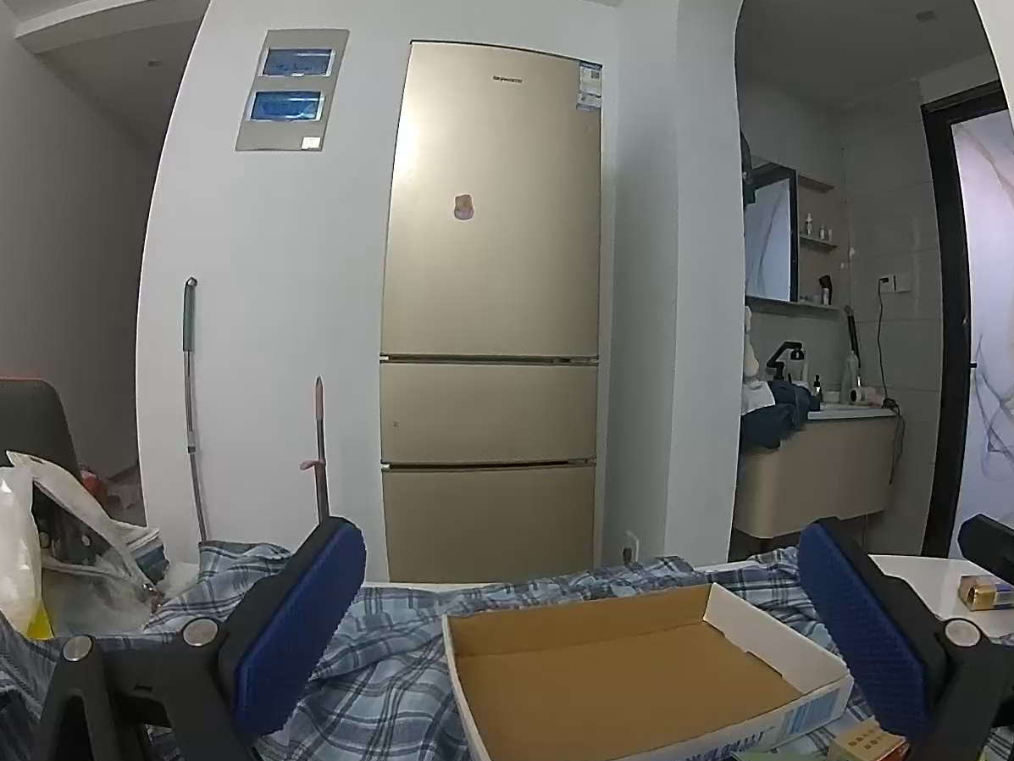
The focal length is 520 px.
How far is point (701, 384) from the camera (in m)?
1.483
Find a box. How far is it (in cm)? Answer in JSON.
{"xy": [590, 702], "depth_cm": 31.0}
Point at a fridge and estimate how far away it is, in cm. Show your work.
Position in the image: (495, 193)
Edges: (383, 311), (597, 314)
Span in the image = √((597 − 383)² + (314 − 311)²) = 214 px
Actual span ≈ 51.5 cm
Depth = focal length × actual span ÷ span in the image = 520 × 51.5 ÷ 214 = 125.1 cm
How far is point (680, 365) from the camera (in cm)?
146.0
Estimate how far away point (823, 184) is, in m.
2.170
